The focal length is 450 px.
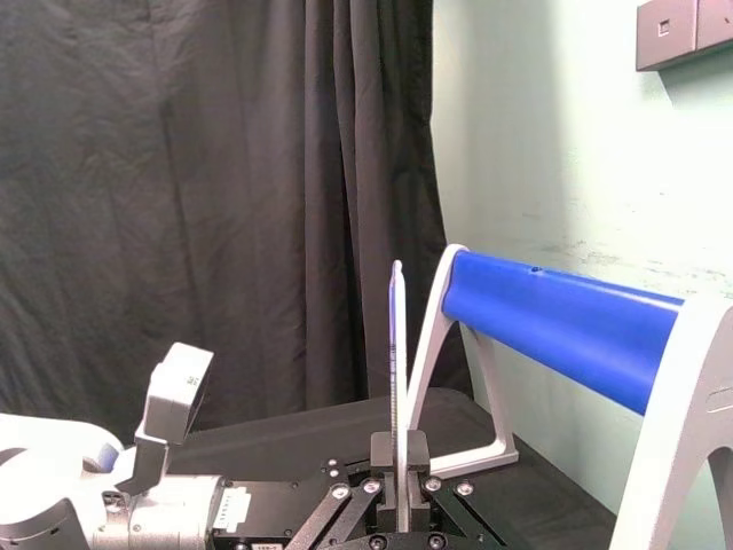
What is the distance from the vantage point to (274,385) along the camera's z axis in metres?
1.136

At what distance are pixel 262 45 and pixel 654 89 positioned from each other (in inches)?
32.63

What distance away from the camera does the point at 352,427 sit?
64.7 centimetres

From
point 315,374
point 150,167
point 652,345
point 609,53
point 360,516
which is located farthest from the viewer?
point 150,167

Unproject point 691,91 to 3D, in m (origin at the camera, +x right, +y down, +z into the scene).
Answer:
(0.422, -0.252, 0.589)

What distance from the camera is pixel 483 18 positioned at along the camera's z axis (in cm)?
100.3

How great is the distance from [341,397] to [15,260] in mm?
929

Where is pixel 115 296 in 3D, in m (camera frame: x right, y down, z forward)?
(-0.672, 0.037, 1.177)

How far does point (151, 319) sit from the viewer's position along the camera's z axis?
1.183 m

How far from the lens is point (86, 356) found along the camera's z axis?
1.205m

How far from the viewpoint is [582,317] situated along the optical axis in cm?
30.2

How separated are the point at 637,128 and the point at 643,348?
0.552 m

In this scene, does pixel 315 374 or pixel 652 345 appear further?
pixel 315 374

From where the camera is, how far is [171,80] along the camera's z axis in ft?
3.532

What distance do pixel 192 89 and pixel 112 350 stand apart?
708mm

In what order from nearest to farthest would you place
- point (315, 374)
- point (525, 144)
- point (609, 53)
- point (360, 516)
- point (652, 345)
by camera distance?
point (360, 516), point (652, 345), point (609, 53), point (525, 144), point (315, 374)

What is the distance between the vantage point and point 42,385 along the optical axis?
1.217 m

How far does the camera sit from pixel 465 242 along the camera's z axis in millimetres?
1221

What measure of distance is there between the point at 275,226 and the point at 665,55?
81.2 centimetres

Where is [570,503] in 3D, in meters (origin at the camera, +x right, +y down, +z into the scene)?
(0.212, 0.235, 0.474)

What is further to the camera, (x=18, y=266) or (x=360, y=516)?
(x=18, y=266)

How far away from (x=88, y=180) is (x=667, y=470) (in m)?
1.296

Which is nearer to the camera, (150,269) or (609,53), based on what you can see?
(609,53)
